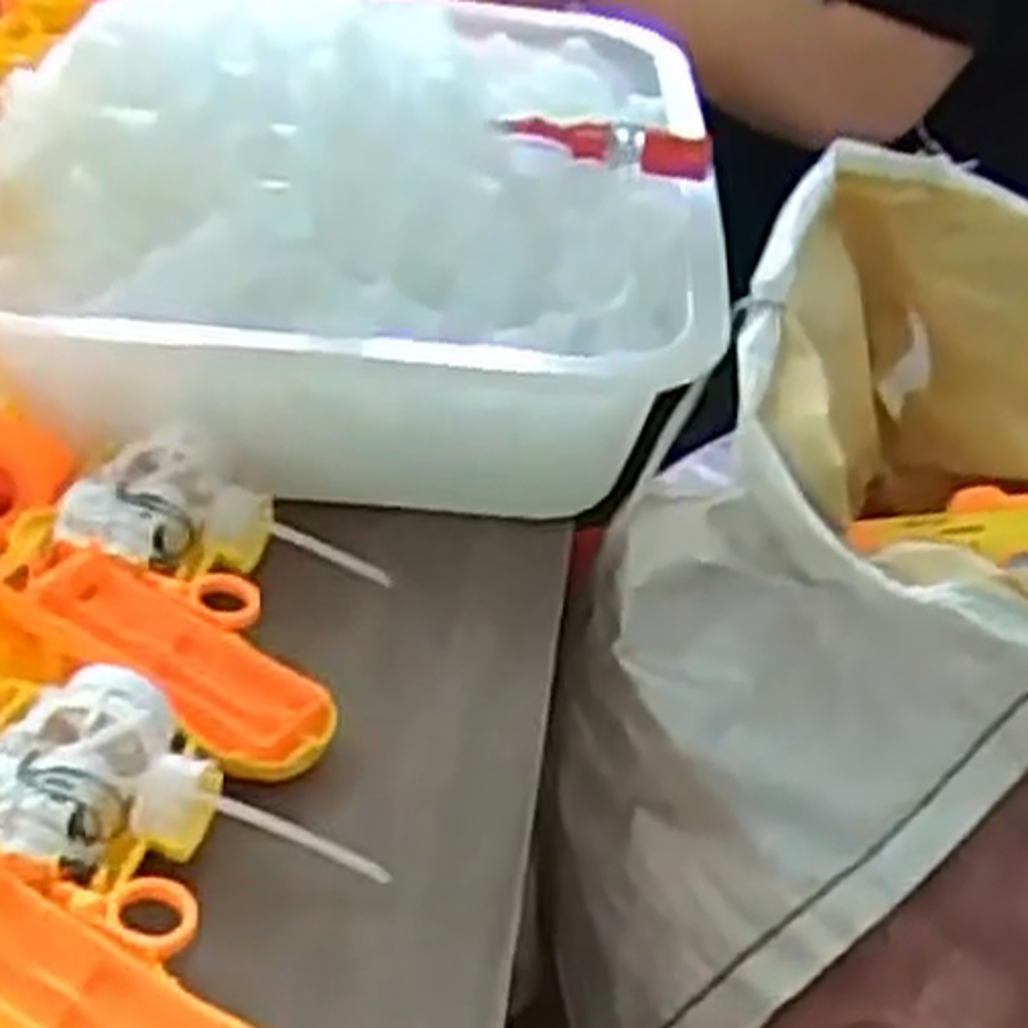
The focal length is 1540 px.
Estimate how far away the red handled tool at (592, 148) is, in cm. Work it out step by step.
Edge pixels: (499, 125), (712, 160)
Physical span parallel to the image plane: about 9.0 cm
Span in pixels = sqrt((712 - 499)^2 + (160 - 125)^2) = 216 px
Depth = focal length * physical span / span in pixels = 1540 * 9.0 / 216 = 64.2 cm
